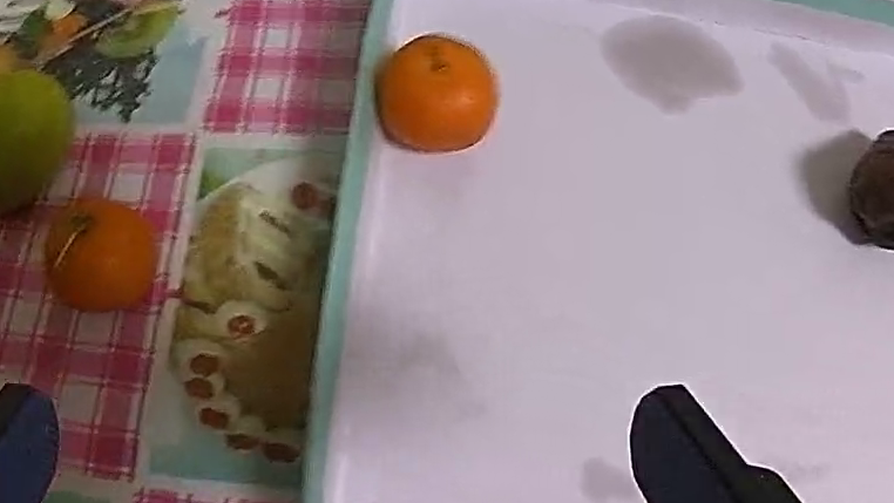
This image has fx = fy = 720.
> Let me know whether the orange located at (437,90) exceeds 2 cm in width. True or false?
True.
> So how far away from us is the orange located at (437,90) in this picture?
The orange located at (437,90) has a depth from the camera of 21.8 cm.
